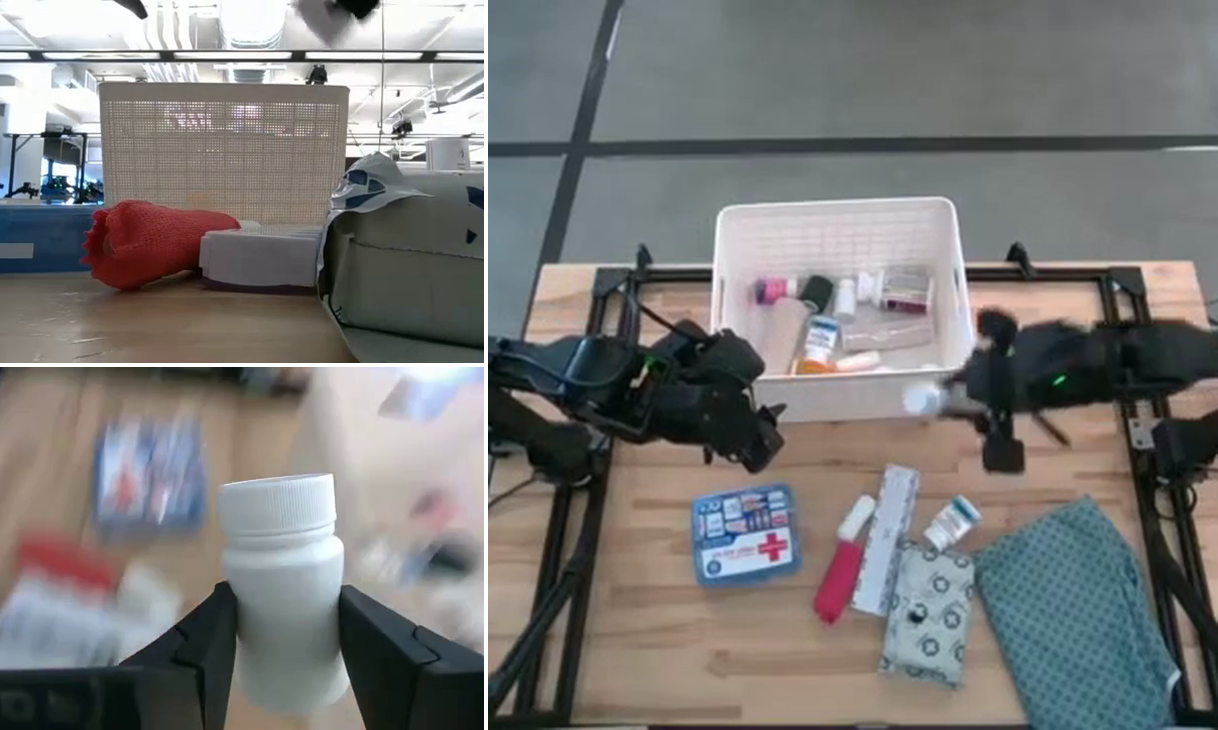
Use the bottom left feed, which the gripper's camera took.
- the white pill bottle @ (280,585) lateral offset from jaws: Left 0.5 centimeters.
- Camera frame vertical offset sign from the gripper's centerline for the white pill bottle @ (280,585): Up.
